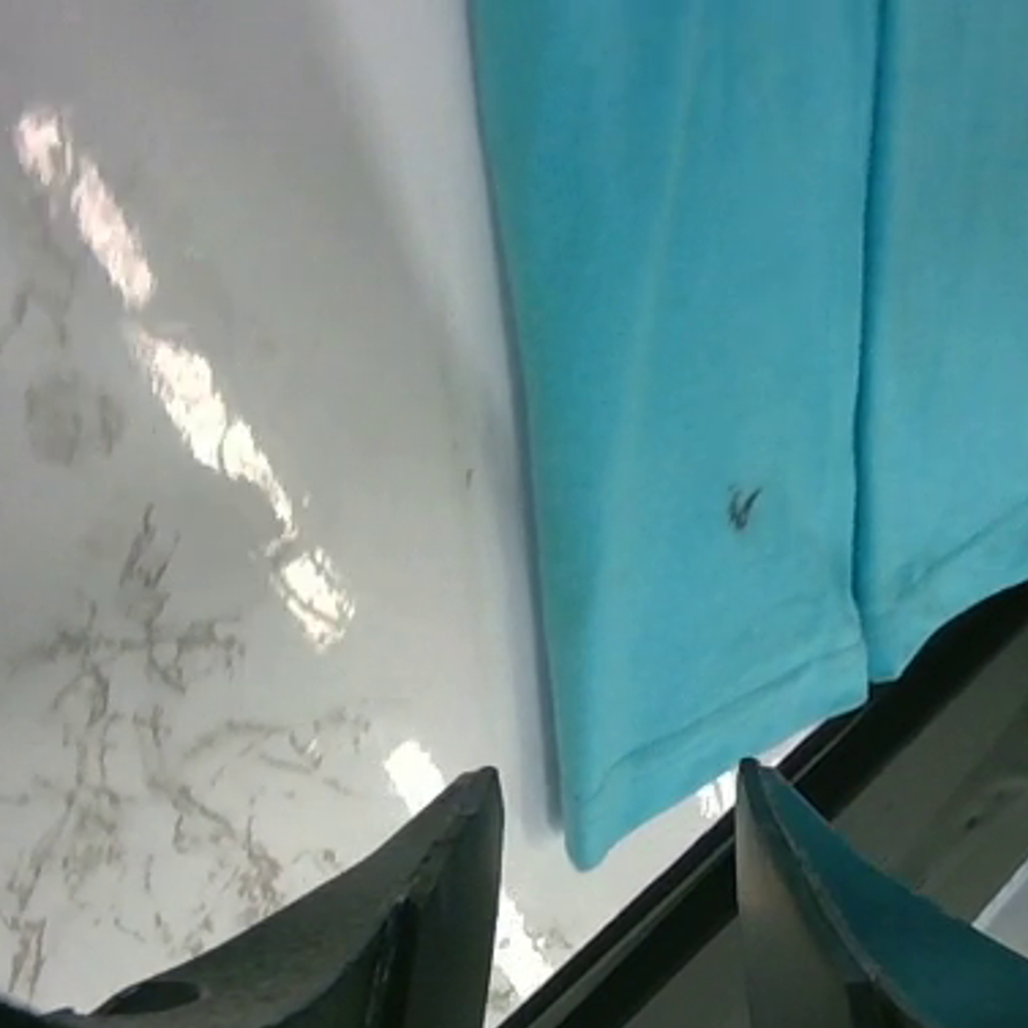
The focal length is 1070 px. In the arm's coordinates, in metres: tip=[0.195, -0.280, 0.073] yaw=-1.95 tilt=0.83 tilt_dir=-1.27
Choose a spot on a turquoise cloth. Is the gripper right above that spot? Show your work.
Turquoise cloth: at (805, 230)
Where the gripper would land: (379, 654)
Error right in the image: about 0.101 m
Error up in the image: about 0.071 m
Image right, in the arm's axes = (cos(yaw), sin(yaw)) = (cos(-1.95), sin(-1.95)) = (-0.370, -0.929)
Image up, in the arm's axes = (-sin(yaw), cos(yaw)) = (0.929, -0.370)
Move = error right * image right + error up * image up = 0.101 * (-0.370, -0.929) + 0.071 * (0.929, -0.370) = (0.029, -0.120) m
Goal = tip + move = (0.195, -0.280) + (0.029, -0.120) = (0.224, -0.400) m
Distance to move = sqrt(0.029^2 + (-0.120)^2) = 0.123 m
Lined up (within 0.02 m)? 0.123 >= 0.02, so no
